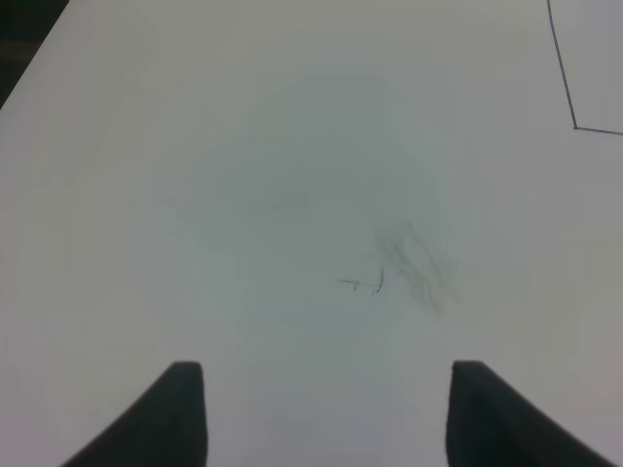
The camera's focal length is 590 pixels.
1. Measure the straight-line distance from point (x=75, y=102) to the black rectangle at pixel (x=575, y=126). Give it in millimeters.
418
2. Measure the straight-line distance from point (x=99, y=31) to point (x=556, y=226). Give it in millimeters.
430
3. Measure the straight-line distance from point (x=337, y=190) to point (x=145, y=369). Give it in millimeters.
190
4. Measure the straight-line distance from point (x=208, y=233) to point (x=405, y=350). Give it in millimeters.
161
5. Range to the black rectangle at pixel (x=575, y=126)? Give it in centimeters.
50.1
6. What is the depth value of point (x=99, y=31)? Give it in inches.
21.6
